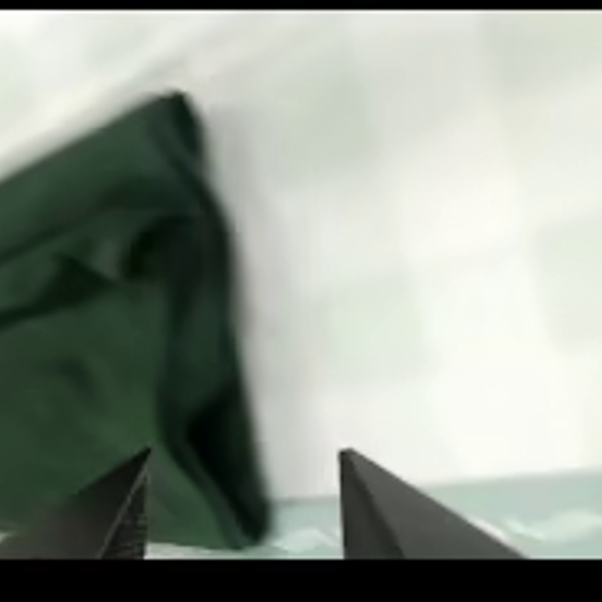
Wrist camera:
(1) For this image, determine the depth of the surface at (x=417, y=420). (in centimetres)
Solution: 27.6 centimetres
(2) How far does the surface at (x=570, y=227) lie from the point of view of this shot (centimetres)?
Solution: 23.4 centimetres
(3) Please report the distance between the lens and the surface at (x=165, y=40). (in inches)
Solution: 11.5 inches
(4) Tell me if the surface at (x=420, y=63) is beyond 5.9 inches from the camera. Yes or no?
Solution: yes
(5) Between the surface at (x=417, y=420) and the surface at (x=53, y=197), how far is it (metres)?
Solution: 0.189 metres
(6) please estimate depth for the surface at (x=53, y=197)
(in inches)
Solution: 13.2 inches
